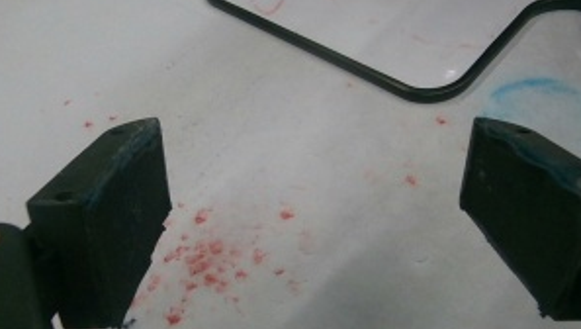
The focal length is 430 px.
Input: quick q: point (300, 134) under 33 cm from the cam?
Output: Yes.
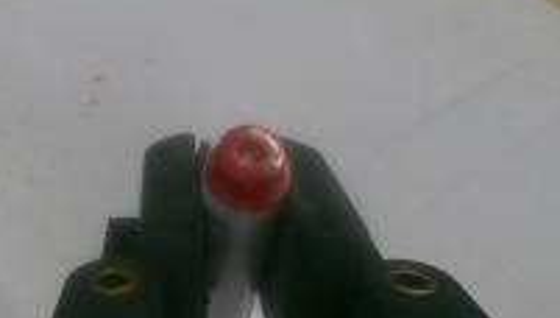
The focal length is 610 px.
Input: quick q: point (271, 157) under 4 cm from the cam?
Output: No.
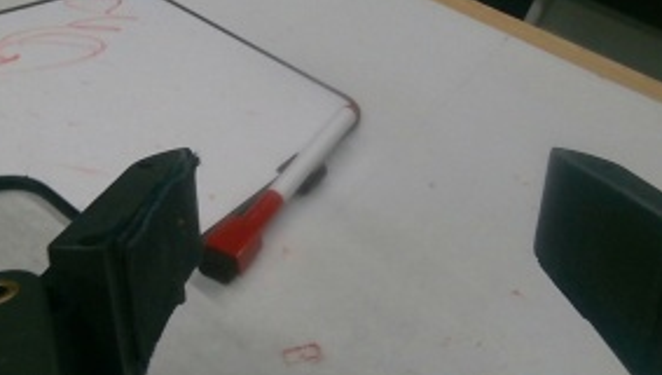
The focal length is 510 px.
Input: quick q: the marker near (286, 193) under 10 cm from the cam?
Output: No.
